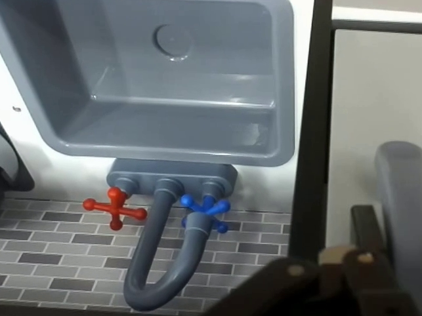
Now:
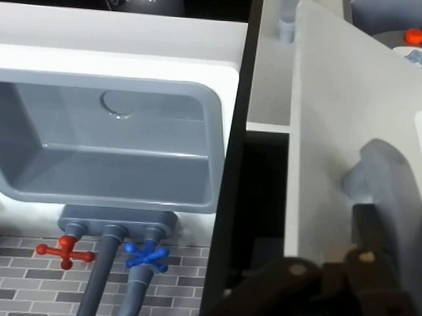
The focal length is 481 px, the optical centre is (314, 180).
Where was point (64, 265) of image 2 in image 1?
[113, 225]
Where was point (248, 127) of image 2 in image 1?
[333, 14]
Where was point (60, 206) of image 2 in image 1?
[110, 160]
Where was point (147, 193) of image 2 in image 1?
[205, 143]
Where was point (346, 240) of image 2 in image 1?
moved
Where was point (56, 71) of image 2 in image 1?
out of view
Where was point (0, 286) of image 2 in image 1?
[45, 251]
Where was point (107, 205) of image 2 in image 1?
[161, 157]
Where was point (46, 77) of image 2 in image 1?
out of view
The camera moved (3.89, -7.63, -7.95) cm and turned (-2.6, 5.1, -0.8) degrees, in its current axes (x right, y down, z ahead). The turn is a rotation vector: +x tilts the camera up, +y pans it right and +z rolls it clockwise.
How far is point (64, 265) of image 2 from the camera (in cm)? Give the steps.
Match in image 1: (113, 225)
Lens distortion: small
Without the rotation = (113, 225) rotated by (2.6, -5.1, 0.8) degrees = (61, 201)
Shift in y = 201 - 265 = -64 px
Pixels from centre = 201 - 180 = 21 px
Depth = (focal length * move down - pixels from centre * move ahead) / shift = (481 * (-7.63) - 21 * (-7.95)) / (-64) = (-3670.03 - (-166.95)) / (-64) = -3503.08 / (-64) = 54.7 cm
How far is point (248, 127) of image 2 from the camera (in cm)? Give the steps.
Match in image 1: (333, 14)
Lens distortion: small
Without the rotation = (333, 14) rotated by (2.6, -5.1, 0.8) degrees = (293, -11)
Shift in y = -11 - 127 = -138 px
Pixels from centre = -11 - 180 = -191 px
Depth = (focal length * move down - pixels from centre * move ahead) / shift = (481 * (-7.63) - (-191) * (-7.95)) / (-138) = (-3670.03 - 1518.45) / (-138) = -5188.48 / (-138) = 37.6 cm
